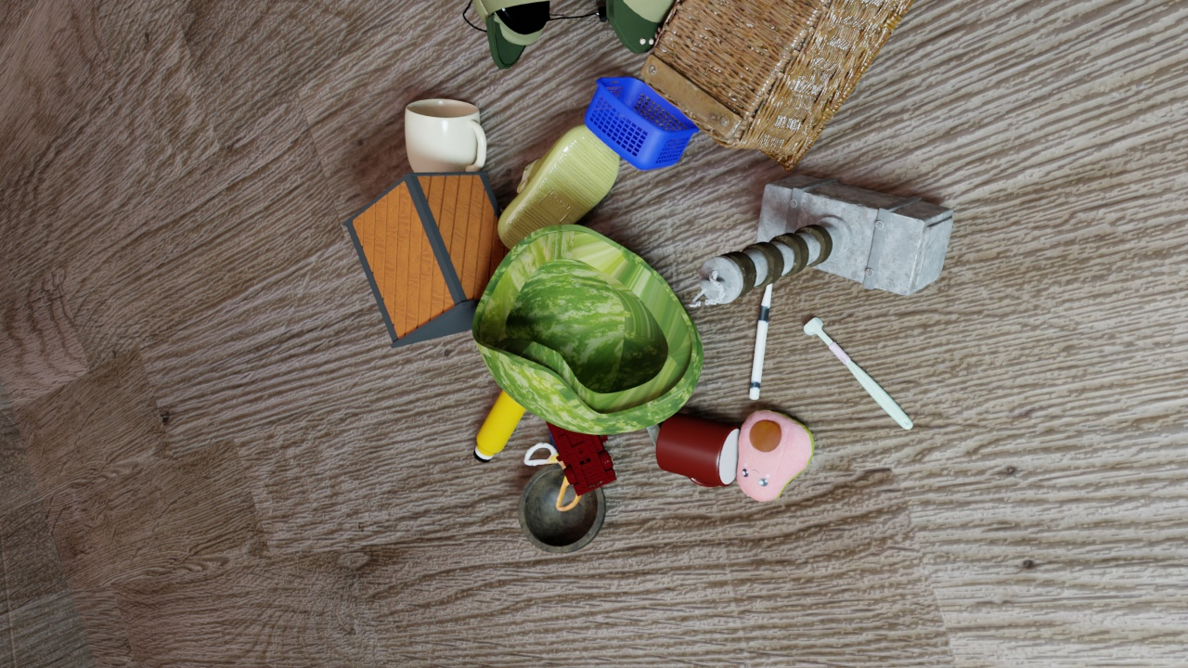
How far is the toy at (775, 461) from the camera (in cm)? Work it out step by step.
Edges: (770, 410), (770, 501)
Real size across the line of sight ≈ 10.5 cm
Size in pixels = 501 - 410 = 91 px
Focal length ≈ 850 px
Distance from the camera = focal length · real size / size in pixels = 850 · 10.5 / 91 = 98.1 cm
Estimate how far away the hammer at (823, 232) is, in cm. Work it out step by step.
Edges: (704, 262), (947, 249)
Real size across the line of sight ≈ 22.1 cm
Size in pixels = √((947 - 704)² + (262 - 249)²) = 243 px
Distance from the camera = focal length · real size / size in pixels = 850 · 22.1 / 243 = 77.3 cm
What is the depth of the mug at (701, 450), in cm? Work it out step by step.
Edges: (655, 450), (737, 450)
Real size across the line of sight ≈ 9.9 cm
Size in pixels = 737 - 655 = 82 px
Distance from the camera = focal length · real size / size in pixels = 850 · 9.9 / 82 = 102.6 cm
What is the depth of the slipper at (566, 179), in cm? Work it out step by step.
Edges: (500, 240), (609, 147)
Real size across the line of sight ≈ 18.0 cm
Size in pixels = √((609 - 500)² + (240 - 147)²) = 143 px
Distance from the camera = focal length · real size / size in pixels = 850 · 18.0 / 143 = 107.0 cm
